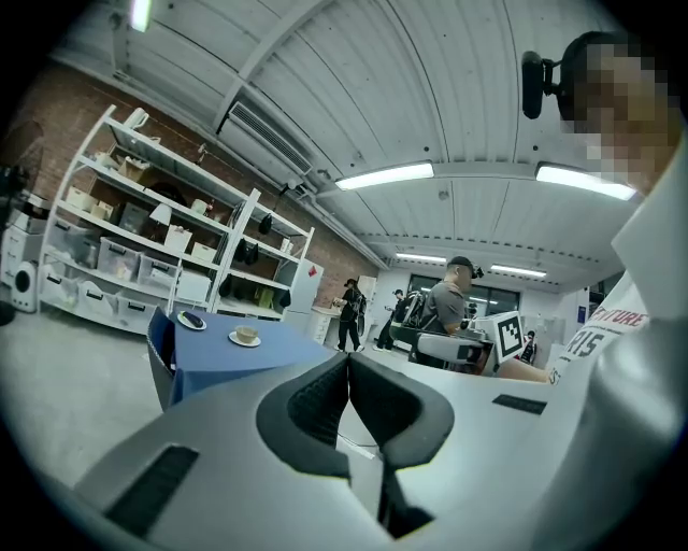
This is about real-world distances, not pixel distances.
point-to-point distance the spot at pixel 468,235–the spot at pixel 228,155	4.20 meters
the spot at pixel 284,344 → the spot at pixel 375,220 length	3.12 meters
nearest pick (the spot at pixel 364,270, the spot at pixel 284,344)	the spot at pixel 284,344
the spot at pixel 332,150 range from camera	1.82 meters
